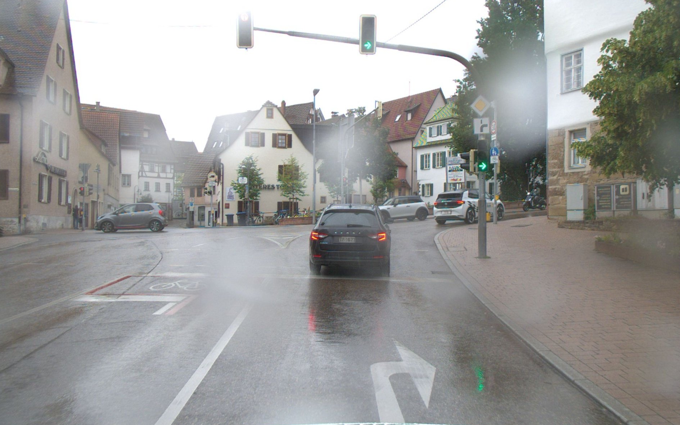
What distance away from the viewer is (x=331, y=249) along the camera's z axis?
460 inches

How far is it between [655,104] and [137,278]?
36.5 ft

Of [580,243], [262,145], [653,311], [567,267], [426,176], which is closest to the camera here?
[653,311]

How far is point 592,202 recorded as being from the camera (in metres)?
23.3

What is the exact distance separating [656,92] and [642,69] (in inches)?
39.5

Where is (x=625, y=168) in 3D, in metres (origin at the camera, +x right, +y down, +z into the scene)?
(6.67, -0.97, 13.48)

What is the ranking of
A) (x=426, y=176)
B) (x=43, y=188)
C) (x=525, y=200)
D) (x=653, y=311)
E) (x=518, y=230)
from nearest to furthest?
1. (x=653, y=311)
2. (x=518, y=230)
3. (x=43, y=188)
4. (x=525, y=200)
5. (x=426, y=176)

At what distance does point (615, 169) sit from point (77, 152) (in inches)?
1630

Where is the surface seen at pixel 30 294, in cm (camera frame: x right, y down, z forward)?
(-522, 132, 985)

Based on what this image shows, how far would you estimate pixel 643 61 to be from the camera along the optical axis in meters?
12.7

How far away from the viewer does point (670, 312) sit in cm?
791

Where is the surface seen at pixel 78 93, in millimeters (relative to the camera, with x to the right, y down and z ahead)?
(-19986, -8644, 44464)

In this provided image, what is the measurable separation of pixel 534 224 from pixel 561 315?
16104 millimetres

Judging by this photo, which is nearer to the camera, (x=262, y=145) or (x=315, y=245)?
(x=315, y=245)

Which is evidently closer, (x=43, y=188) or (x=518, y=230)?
(x=518, y=230)

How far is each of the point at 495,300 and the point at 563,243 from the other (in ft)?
28.2

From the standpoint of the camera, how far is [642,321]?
7.45 meters

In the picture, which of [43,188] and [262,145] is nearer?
[43,188]

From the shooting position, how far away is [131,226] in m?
30.5

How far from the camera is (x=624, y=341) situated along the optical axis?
6673 millimetres

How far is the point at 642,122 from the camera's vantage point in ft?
38.6

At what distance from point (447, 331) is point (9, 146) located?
35.0 metres

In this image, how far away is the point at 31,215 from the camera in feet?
115
